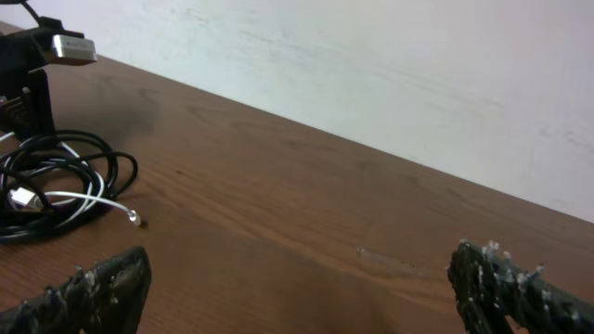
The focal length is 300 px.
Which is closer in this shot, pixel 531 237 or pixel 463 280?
pixel 463 280

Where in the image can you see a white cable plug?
[135, 218]

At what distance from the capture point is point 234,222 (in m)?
0.357

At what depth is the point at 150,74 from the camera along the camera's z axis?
69.5 cm

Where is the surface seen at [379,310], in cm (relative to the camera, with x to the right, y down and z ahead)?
(8.5, 14.6, 30.2)

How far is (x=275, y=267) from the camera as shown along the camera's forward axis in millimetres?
316

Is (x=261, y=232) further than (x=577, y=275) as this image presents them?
No

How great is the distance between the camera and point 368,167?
1.852ft

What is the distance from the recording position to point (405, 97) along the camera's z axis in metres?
0.586

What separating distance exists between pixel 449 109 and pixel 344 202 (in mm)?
303

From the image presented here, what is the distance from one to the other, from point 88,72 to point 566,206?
1.012 metres

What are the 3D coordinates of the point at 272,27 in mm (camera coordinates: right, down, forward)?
(-43, -274, 595)

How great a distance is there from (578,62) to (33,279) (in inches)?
30.36

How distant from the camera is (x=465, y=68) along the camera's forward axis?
0.538 meters

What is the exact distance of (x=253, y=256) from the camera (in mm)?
321

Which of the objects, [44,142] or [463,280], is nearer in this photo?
[463,280]

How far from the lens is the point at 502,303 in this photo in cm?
6.8

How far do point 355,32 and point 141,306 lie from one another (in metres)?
0.575
